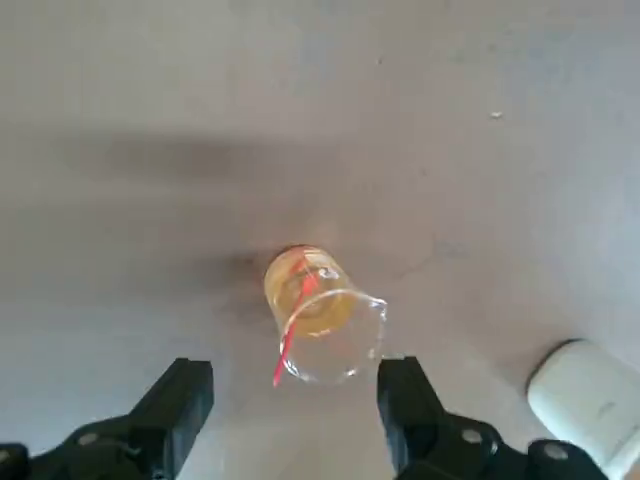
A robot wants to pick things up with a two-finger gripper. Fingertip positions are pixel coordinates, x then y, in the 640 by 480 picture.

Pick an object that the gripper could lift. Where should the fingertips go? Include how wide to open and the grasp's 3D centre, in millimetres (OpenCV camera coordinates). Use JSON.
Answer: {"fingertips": [[266, 323], [379, 289]], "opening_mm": 90, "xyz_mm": [1, 47, 293]}

